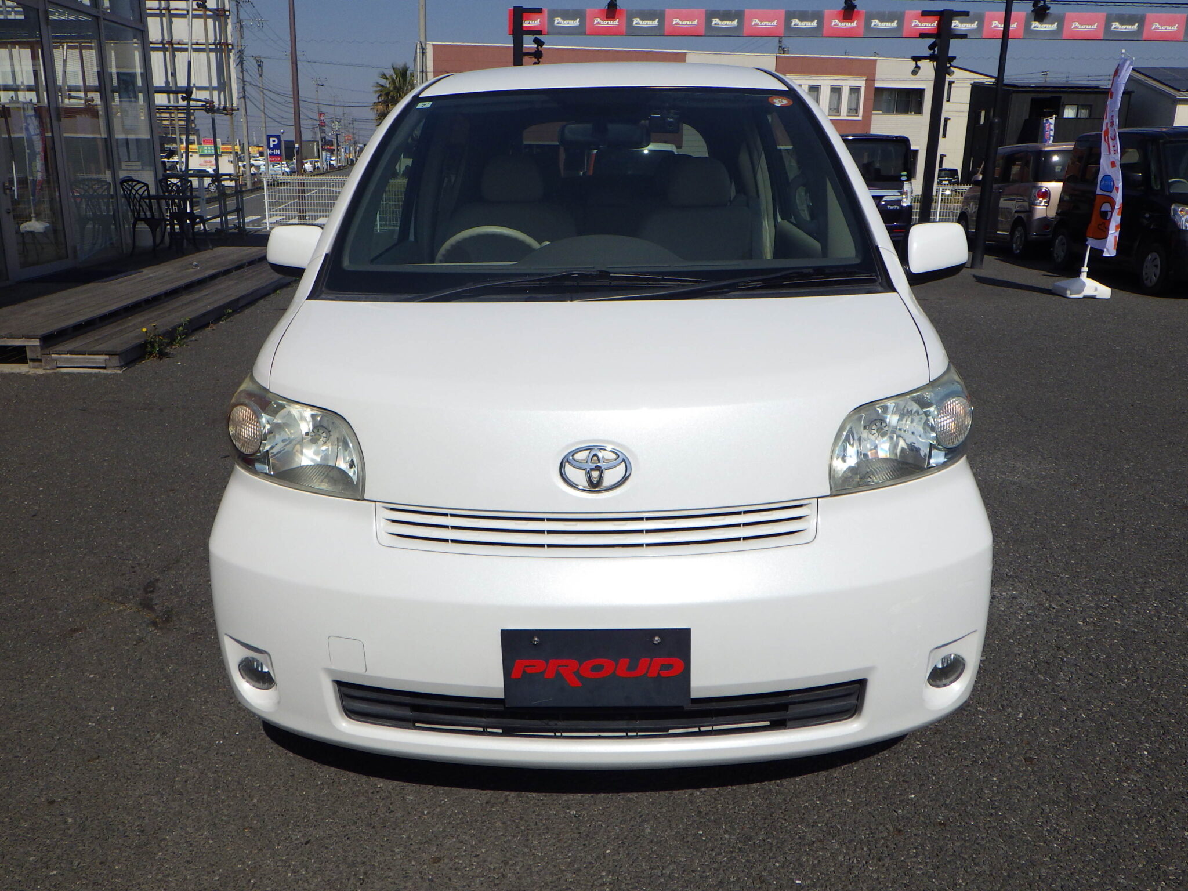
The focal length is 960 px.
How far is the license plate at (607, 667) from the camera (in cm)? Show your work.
Opposite edges: (503, 667), (690, 667)
Physical span ≈ 33.0 cm
Span in the image = 690 - 503 = 187 px
Depth = focal length * physical span / span in the image = 960 * 33.0 / 187 = 169.4 cm
